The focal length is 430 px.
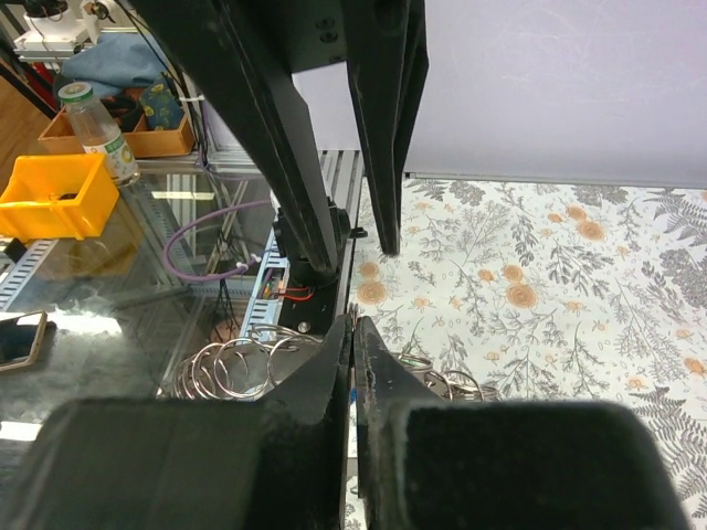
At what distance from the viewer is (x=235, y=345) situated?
54.3 centimetres

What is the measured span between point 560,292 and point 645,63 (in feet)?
1.23

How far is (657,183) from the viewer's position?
2.431 ft

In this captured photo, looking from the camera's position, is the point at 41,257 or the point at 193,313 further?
the point at 41,257

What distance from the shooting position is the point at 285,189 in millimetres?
138

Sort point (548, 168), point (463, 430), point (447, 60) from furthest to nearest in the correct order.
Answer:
1. point (548, 168)
2. point (447, 60)
3. point (463, 430)

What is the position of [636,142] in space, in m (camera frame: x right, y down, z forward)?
(0.481, -0.219, 0.735)

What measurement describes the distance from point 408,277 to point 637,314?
302 mm

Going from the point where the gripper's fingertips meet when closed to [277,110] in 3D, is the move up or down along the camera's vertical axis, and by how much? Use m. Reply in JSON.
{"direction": "up", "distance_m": 0.065}

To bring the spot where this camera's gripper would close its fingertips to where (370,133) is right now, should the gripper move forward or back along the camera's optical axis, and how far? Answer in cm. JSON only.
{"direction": "back", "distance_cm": 2.3}

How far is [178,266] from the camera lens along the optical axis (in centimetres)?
63.3

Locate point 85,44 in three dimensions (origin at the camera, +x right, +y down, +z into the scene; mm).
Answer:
(-707, -586, 1111)

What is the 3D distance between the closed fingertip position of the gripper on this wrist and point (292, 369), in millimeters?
391

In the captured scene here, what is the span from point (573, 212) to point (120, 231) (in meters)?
0.72

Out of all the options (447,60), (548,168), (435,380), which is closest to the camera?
(435,380)

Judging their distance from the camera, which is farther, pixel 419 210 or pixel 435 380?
pixel 419 210

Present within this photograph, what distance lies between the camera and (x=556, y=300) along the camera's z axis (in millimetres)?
573

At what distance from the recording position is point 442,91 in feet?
2.30

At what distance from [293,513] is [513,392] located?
0.50m

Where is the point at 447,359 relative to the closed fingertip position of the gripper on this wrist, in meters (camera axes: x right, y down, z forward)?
(0.110, 0.090, 0.373)

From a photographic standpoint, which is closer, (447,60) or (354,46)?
(354,46)

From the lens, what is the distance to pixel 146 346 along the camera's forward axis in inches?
21.51

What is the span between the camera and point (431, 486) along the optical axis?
0.099ft

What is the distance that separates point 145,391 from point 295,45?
477mm

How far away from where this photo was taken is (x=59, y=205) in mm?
612

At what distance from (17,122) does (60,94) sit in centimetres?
171.4

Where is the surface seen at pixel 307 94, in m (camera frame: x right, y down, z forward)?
(-0.085, -0.298, 0.732)
